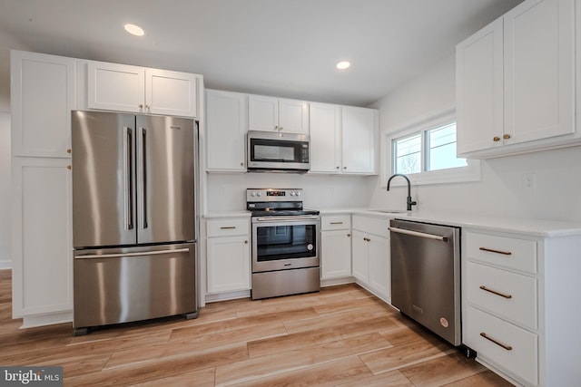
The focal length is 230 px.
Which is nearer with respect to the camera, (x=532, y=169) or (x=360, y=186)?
(x=532, y=169)

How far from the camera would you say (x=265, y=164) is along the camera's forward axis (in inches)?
110

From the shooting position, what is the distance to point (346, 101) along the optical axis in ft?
11.3

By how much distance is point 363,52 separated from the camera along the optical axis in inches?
87.3

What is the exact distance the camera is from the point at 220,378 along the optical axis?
4.69 feet

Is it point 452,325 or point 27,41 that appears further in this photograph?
point 27,41

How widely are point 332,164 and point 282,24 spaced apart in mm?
1744

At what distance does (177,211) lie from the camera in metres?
2.09

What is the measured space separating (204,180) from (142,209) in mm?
716

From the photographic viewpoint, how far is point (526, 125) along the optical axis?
1476mm

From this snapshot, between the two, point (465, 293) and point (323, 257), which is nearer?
point (465, 293)

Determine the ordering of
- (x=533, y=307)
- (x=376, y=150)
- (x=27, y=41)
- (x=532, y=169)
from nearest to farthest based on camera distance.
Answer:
(x=533, y=307)
(x=532, y=169)
(x=27, y=41)
(x=376, y=150)

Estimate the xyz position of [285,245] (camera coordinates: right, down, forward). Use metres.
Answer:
(-0.06, 0.59, 2.65)

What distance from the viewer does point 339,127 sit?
125 inches

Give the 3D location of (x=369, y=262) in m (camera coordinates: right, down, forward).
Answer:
(0.87, 0.76, 2.56)

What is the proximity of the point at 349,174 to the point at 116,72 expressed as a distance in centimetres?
282

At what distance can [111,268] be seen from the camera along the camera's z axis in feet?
6.36

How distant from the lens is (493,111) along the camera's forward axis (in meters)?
1.66

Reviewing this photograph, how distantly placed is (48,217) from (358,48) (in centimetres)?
315

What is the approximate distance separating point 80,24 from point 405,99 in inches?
129

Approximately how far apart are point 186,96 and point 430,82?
2.58 meters

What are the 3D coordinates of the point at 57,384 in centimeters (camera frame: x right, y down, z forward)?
(-141, 116, 140)

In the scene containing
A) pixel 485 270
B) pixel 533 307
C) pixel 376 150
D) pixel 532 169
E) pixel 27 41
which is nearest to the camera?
pixel 533 307
